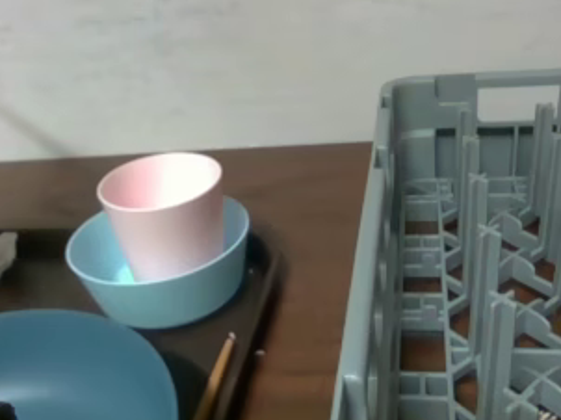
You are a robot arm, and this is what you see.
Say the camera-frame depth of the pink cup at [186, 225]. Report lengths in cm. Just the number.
35.0
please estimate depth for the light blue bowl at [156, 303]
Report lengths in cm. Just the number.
36.0
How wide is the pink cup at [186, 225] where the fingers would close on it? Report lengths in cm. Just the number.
6.7
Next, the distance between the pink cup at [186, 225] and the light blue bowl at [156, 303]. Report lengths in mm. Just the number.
51
